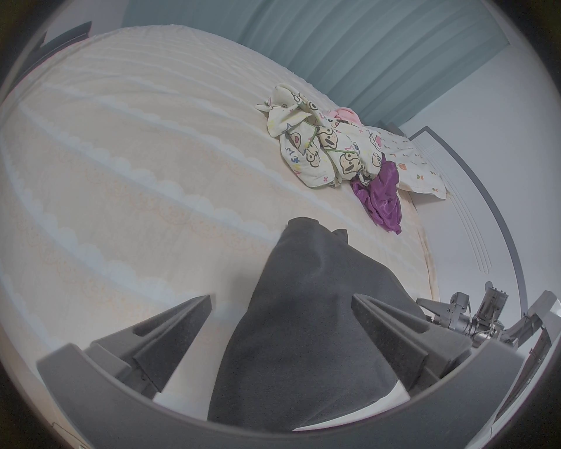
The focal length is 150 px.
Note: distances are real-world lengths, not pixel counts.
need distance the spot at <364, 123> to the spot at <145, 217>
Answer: 70.7 inches
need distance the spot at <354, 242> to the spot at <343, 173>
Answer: 4.4 inches
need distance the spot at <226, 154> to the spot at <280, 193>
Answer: 3.0 inches
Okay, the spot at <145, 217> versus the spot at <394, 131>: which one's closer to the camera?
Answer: The spot at <145, 217>
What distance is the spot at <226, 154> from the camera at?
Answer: 6.3 inches
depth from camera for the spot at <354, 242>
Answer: 9.0 inches
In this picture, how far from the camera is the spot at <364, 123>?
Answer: 48.3 inches
